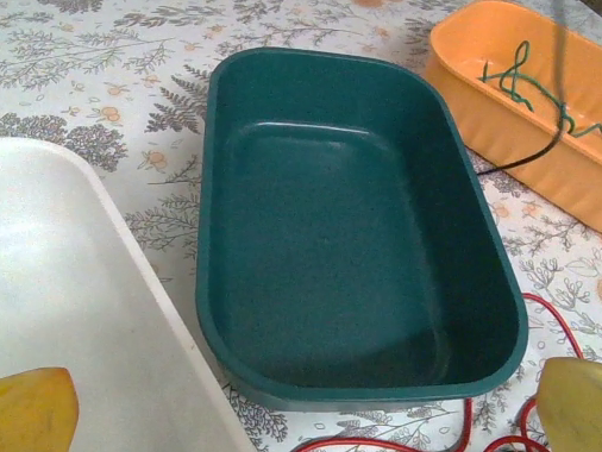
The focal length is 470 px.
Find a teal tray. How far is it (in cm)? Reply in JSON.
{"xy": [209, 169], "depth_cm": 24.8}
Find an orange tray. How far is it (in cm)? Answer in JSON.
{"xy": [578, 187], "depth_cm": 34.8}
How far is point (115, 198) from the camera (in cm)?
30.7
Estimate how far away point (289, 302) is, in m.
0.281
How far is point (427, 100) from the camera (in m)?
0.334
